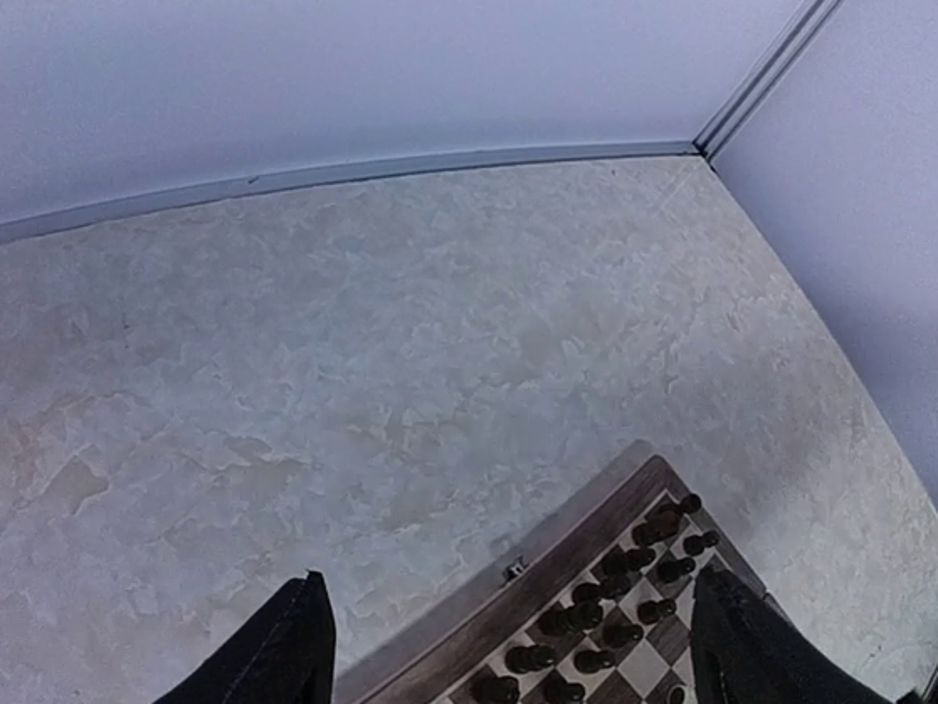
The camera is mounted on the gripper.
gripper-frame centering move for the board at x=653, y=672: 9.6 cm to the right, then 26.2 cm down
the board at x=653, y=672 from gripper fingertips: 30.7 cm
